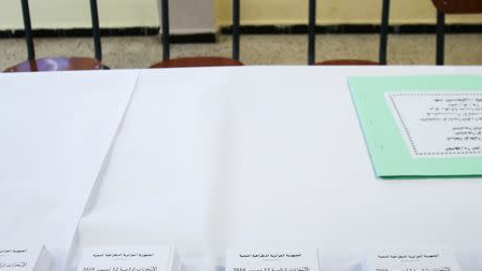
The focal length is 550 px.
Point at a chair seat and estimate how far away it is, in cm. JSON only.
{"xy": [56, 65], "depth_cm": 208.1}
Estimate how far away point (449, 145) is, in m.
1.113
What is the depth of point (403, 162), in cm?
107.3
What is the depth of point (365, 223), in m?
0.961
